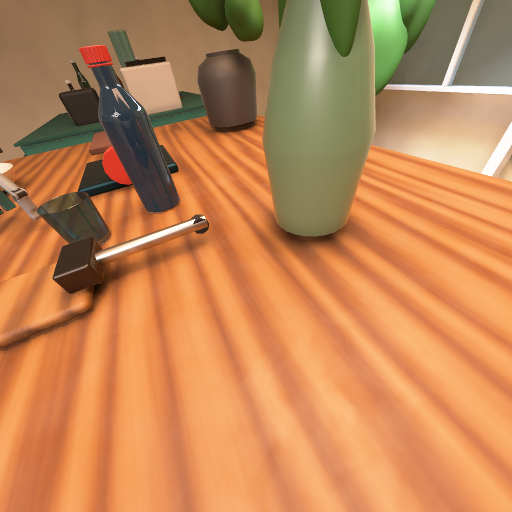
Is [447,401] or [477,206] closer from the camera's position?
[447,401]

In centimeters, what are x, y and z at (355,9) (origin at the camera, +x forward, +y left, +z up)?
(16.0, -7.4, 18.2)

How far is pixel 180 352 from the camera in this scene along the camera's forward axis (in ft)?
0.706

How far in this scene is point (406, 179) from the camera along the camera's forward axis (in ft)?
1.365

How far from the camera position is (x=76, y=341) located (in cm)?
23.8

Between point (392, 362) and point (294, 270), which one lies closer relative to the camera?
point (392, 362)

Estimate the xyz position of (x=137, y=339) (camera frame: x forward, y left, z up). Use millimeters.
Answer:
(231, 126, -89)

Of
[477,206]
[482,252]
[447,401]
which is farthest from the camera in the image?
[477,206]

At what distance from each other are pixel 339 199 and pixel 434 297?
14.5 centimetres

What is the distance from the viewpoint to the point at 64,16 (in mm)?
1859

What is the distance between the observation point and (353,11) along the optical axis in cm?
16.1

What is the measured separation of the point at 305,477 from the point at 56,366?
24.9cm

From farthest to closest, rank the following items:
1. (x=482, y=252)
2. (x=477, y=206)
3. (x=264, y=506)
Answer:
(x=477, y=206) > (x=482, y=252) > (x=264, y=506)

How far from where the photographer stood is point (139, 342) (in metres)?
0.228

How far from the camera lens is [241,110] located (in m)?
0.799

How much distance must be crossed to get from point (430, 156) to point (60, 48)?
3.373m

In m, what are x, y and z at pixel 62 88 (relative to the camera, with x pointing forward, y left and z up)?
(2.082, 1.856, 1.606)

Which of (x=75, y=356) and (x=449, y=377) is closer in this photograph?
(x=449, y=377)

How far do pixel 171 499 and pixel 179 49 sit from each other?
3.267 metres

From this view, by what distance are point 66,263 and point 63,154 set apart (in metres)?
0.947

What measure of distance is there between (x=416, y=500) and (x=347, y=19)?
32.8 cm

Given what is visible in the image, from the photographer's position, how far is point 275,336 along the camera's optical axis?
21.6cm

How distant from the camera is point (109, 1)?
1919 millimetres
